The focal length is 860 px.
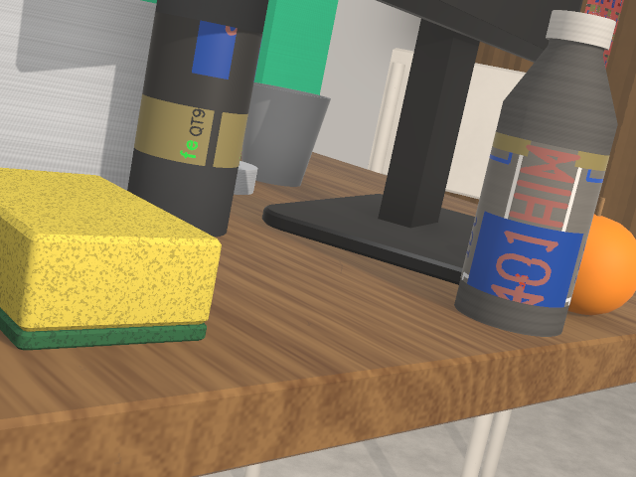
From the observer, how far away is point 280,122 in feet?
2.315

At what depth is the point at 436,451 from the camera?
1933 mm

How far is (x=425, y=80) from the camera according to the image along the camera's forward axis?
572mm

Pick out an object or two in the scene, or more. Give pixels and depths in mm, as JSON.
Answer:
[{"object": "bottle", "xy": [542, 183], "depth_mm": 398}, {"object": "monitor", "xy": [425, 140], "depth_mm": 575}, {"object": "cup", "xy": [282, 132], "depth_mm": 709}, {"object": "sponge", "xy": [97, 265], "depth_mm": 278}]

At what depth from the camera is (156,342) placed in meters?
0.301

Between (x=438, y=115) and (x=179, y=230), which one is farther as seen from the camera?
(x=438, y=115)

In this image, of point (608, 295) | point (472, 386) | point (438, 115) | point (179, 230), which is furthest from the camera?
point (438, 115)

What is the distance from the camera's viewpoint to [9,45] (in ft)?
1.519

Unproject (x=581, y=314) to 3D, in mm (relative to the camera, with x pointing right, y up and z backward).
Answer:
(147, -42, -478)

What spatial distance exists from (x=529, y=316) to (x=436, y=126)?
0.665 feet

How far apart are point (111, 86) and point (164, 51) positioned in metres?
0.050

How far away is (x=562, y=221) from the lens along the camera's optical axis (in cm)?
40.1

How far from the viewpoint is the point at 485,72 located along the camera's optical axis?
172.1 centimetres

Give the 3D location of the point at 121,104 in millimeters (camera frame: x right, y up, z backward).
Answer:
(-112, 77, -492)

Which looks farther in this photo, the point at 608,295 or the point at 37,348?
the point at 608,295

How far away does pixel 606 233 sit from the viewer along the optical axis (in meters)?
0.454

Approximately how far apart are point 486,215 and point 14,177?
0.216 metres

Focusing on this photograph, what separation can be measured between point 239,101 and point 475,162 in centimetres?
133.3
